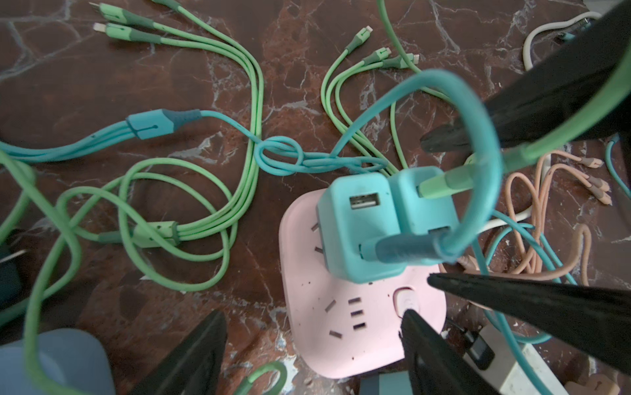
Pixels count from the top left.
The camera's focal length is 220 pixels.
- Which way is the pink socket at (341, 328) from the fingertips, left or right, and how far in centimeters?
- 1.6 centimeters right
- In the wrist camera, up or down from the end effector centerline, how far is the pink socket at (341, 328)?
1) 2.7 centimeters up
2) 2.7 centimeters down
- 2) 2.7 centimeters down
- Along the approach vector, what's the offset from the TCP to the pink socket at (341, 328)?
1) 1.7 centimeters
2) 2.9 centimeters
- 1) 1.7 centimeters
